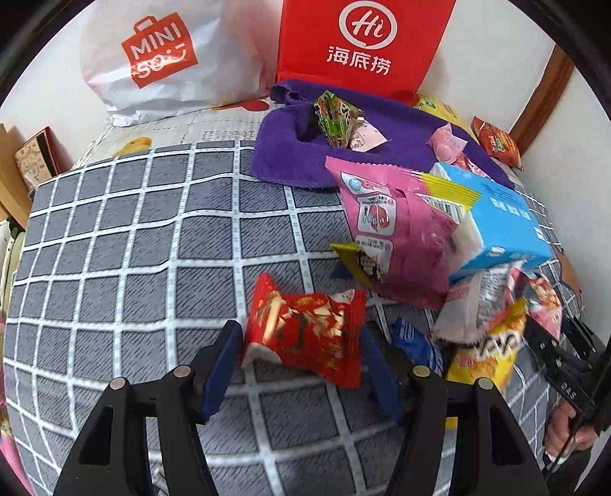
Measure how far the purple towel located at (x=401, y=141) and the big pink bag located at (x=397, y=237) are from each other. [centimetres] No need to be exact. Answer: I get 24 centimetres.
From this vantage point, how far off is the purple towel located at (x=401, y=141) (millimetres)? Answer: Maybe 265 millimetres.
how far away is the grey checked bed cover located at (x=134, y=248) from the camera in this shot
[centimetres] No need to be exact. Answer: The camera is 14 centimetres from the grey checked bed cover located at (x=134, y=248).
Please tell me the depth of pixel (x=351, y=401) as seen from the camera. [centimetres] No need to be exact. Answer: It's about 11 centimetres away.
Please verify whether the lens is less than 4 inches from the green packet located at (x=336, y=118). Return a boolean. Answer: false
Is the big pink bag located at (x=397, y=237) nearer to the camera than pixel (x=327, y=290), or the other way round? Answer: Looks like the big pink bag located at (x=397, y=237).
